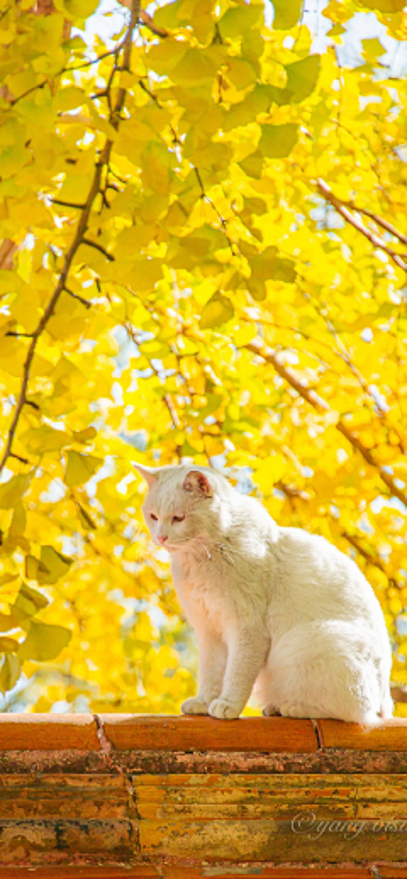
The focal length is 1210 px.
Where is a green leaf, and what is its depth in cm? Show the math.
Position in the image: (44, 642)
Edge pixels: (19, 654), (68, 630)
Span in the image = √((68 - 19)² + (654 - 630)²) = 55 px
Real span ≈ 6.5 cm
Depth = focal length × real span / span in the image = 1210 × 6.5 / 55 = 143.0 cm
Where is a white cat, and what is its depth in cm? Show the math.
Position in the image: (268, 607)
Edge pixels: (136, 464), (373, 722)
Span in the image = √((373 - 136)² + (722 - 464)²) = 350 px
Real span ≈ 47.4 cm
Depth = focal length × real span / span in the image = 1210 × 47.4 / 350 = 163.9 cm
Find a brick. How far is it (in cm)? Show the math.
Position in the image: (209, 734)
Edge pixels: (104, 729), (316, 737)
Span in the image = √((316 - 104)² + (737 - 729)²) = 212 px
Real span ≈ 25.4 cm
Depth = focal length × real span / span in the image = 1210 × 25.4 / 212 = 145.0 cm
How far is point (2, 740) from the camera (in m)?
1.404
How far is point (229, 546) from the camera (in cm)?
165.2
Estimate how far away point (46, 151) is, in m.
1.438
